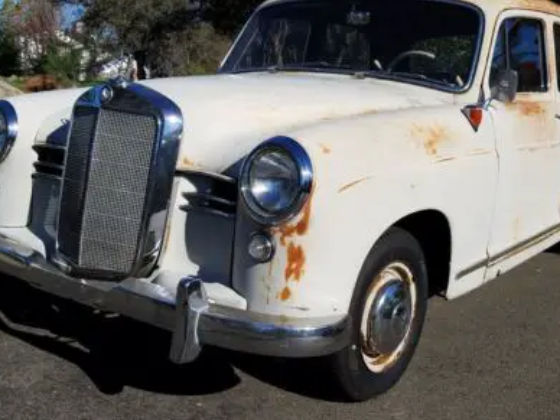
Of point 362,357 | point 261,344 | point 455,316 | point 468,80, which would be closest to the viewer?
point 261,344

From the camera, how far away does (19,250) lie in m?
3.21

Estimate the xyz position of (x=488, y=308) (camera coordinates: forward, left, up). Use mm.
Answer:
(4613, -1346, -632)

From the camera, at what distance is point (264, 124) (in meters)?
3.10

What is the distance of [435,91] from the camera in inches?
146

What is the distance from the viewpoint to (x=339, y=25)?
4255 mm

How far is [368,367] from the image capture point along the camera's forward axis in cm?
317

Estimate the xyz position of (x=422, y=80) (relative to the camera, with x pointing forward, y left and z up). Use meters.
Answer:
(3.80, -0.76, 0.70)

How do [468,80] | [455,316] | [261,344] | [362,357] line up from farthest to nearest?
[455,316] > [468,80] > [362,357] > [261,344]

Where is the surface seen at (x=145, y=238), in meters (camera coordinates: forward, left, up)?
(2.90, 0.54, -0.11)

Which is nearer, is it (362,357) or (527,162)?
(362,357)

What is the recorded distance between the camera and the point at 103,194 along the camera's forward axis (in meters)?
3.00

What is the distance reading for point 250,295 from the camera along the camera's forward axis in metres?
2.68

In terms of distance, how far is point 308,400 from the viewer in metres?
3.25

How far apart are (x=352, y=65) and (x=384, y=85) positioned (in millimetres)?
373

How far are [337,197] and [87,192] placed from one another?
3.56 feet

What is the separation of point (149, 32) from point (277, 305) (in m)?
30.8

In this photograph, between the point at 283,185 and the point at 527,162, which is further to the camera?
the point at 527,162

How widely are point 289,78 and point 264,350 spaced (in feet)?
6.08

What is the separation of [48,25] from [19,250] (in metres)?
43.3

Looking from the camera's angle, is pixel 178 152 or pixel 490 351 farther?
pixel 490 351

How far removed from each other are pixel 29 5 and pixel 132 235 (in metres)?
46.3

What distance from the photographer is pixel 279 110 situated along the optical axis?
3.23 meters
